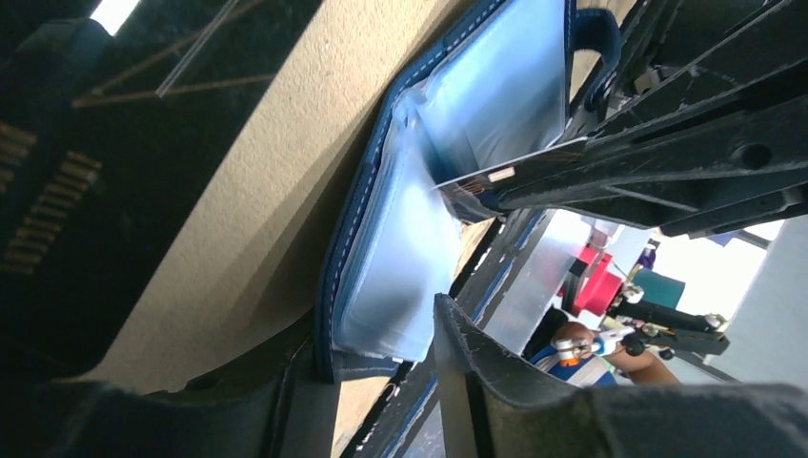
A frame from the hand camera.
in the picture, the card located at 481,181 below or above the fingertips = Above.
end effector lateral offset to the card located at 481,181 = Right 3.4 cm.
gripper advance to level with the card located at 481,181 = 3.4 cm.
